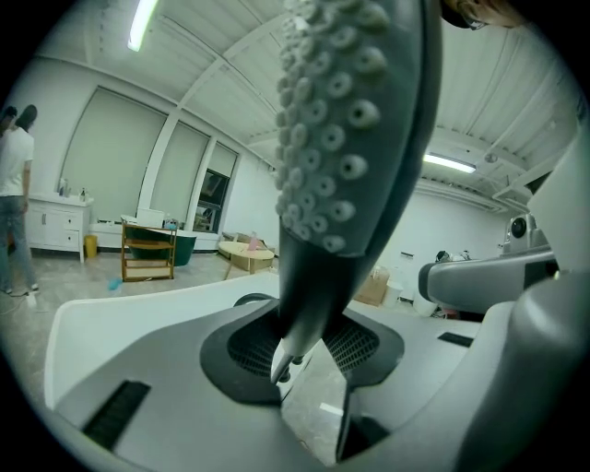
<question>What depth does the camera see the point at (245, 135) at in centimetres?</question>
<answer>274</answer>
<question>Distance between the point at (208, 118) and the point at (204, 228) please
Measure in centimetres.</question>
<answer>233</answer>
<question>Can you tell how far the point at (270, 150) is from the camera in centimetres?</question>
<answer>325</answer>
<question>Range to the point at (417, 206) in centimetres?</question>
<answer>257</answer>
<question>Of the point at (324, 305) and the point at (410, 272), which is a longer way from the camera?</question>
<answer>point at (410, 272)</answer>
